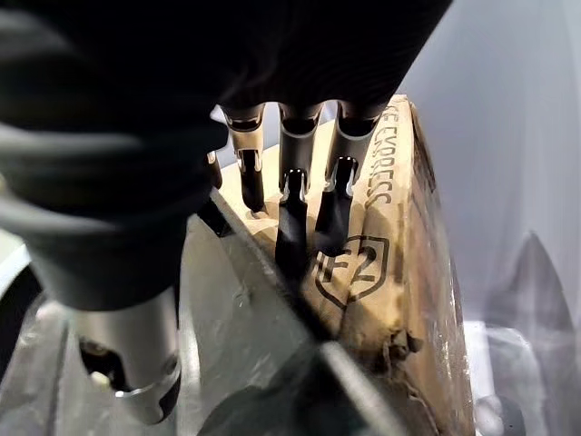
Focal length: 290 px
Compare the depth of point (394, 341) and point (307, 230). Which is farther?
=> point (307, 230)
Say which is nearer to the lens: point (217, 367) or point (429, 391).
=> point (429, 391)
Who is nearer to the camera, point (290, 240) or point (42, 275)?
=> point (42, 275)
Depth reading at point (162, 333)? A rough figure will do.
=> roughly 8 centimeters
